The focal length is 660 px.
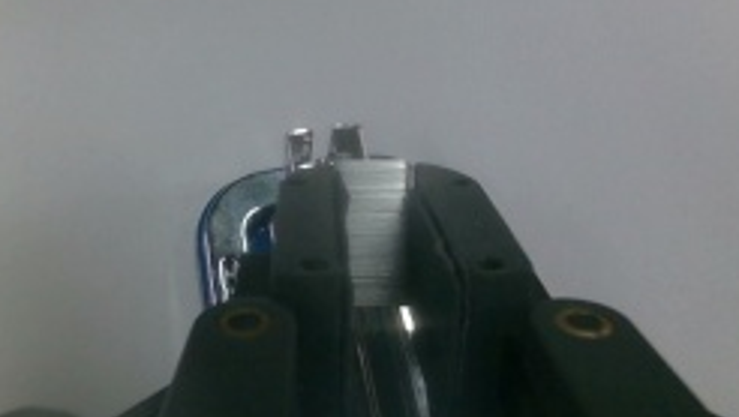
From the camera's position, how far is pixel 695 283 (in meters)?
0.165

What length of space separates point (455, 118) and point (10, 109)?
0.117 meters

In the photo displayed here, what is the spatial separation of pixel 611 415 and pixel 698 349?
0.379 ft

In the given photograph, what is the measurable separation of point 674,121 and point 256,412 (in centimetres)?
16.0

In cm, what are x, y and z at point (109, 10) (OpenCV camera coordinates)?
(-7.3, -5.6, 17.6)

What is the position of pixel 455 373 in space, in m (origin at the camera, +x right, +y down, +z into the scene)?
(0.010, 0.019, 0.078)

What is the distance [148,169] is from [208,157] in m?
0.015

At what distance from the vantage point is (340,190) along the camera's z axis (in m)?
0.097

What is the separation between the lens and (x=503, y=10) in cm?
18.9

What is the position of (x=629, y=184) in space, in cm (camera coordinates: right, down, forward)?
(6.6, -0.6, 17.3)

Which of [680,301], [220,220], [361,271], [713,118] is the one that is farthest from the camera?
[713,118]

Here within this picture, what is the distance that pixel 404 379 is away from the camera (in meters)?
0.095

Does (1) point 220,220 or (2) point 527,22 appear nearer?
(1) point 220,220

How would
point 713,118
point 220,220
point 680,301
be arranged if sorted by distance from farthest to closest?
point 713,118, point 680,301, point 220,220

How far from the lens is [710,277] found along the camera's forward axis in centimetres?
16.6

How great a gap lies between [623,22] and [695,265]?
73 mm

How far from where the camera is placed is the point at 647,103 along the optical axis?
183 mm

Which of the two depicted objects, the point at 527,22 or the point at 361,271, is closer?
the point at 361,271

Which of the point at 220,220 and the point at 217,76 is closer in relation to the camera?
the point at 220,220

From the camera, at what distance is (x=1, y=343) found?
0.462ft

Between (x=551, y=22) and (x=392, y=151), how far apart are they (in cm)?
6.4

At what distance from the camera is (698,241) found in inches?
6.65

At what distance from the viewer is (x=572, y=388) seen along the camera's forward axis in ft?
0.201
